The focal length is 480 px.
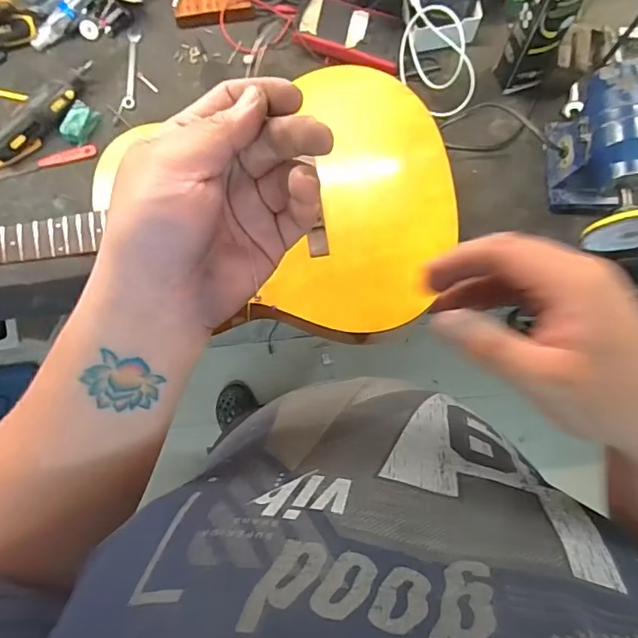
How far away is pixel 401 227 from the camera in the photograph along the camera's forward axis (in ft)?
2.106

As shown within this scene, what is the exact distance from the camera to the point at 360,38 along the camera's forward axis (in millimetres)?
786

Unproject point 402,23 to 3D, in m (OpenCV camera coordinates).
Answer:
(0.137, -0.457, 0.785)

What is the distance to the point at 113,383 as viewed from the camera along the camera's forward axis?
269 millimetres

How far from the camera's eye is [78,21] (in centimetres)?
83.5

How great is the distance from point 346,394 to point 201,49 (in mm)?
685

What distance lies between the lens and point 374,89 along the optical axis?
69.1 centimetres

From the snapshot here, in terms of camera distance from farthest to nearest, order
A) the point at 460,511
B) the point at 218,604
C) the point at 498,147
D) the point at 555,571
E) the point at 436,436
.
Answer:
the point at 498,147
the point at 436,436
the point at 460,511
the point at 555,571
the point at 218,604

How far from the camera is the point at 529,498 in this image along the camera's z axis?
0.273 metres

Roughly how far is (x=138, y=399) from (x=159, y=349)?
0.034 meters

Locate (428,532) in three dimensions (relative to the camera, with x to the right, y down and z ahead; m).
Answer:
(0.058, 0.113, 0.235)

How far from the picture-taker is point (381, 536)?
0.231m

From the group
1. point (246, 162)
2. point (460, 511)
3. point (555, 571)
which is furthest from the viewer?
point (246, 162)

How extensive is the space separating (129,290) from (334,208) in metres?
0.437

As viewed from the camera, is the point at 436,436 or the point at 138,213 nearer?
the point at 138,213

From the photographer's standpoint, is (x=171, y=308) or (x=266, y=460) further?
(x=266, y=460)

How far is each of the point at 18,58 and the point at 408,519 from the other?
919 millimetres

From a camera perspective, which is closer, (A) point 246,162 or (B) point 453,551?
(B) point 453,551

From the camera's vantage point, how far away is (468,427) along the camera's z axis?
35.9 cm

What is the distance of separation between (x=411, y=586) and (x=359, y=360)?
126.7 cm

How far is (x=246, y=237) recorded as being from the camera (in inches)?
11.65

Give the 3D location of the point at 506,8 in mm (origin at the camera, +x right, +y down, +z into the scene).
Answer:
(315, -506, 812)

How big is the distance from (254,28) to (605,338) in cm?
80.6
